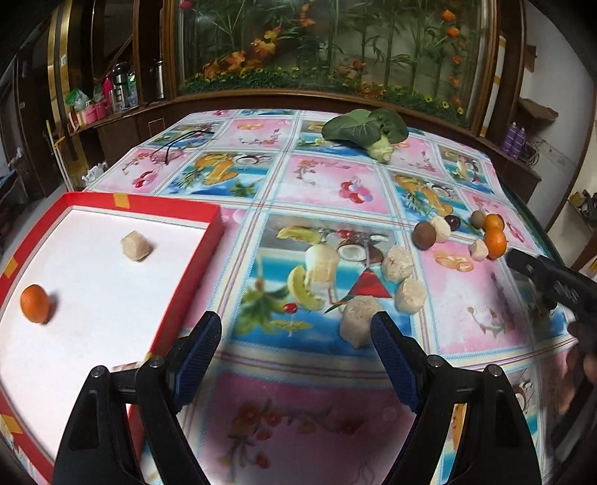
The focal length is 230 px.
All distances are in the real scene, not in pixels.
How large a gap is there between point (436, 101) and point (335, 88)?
0.565 metres

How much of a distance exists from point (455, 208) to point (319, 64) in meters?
1.096

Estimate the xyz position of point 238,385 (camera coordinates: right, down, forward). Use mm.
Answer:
(-32, 75, 111)

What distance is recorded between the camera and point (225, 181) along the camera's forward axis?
253 millimetres

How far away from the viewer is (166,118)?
1.017 meters

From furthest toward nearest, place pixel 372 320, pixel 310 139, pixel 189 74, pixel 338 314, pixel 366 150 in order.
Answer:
pixel 189 74, pixel 310 139, pixel 366 150, pixel 338 314, pixel 372 320

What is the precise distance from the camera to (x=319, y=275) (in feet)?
0.553

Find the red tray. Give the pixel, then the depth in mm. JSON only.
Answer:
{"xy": [175, 203], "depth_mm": 178}

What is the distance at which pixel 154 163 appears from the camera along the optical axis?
29.3 cm

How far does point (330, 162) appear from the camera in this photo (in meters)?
0.302

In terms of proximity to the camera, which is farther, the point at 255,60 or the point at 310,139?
the point at 255,60

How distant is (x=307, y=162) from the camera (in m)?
0.299

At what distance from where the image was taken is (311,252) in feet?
0.601

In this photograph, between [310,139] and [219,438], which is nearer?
[219,438]

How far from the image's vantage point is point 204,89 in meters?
0.958

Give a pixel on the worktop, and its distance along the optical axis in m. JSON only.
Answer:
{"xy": [466, 317], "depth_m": 0.144}

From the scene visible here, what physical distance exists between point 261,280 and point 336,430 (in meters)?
0.112

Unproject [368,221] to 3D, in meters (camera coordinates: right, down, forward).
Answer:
(0.070, -0.031, 0.215)

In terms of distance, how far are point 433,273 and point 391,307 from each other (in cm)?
5.9
